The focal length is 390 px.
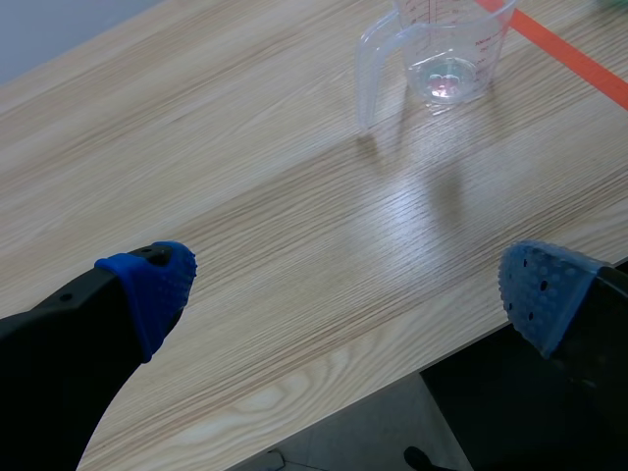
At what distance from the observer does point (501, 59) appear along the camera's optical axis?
0.348 meters

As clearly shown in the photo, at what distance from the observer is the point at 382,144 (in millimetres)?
336

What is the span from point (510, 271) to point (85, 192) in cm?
42.1

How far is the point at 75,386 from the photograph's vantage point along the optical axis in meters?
0.070

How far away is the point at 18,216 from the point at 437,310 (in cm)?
43.3

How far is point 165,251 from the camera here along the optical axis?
9.6cm

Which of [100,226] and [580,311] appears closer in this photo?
[580,311]

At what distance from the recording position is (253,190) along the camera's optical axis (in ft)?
1.137

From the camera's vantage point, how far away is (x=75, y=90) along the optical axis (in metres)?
0.494

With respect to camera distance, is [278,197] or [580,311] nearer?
[580,311]

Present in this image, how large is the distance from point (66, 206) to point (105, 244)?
0.082m

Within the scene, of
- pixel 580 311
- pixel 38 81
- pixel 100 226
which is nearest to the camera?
pixel 580 311

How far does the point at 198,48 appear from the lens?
1.545 feet

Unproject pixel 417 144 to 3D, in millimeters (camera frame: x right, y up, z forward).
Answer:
(85, 84, 328)

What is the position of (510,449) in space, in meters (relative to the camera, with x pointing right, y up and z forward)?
(0.202, -0.216, 0.398)

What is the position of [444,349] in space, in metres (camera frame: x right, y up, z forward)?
(0.083, -0.069, 0.249)

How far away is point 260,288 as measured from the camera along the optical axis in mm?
301

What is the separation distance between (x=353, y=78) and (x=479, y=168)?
161 millimetres

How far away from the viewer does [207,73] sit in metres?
0.444

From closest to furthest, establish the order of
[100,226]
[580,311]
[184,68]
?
[580,311], [100,226], [184,68]

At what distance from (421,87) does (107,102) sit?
1.217 ft

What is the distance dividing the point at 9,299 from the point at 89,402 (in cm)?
37.4
